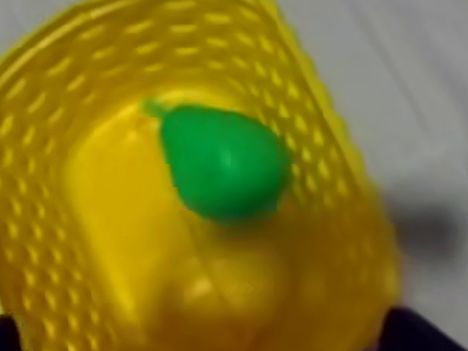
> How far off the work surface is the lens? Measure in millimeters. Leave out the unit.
332
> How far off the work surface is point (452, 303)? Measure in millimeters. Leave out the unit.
0
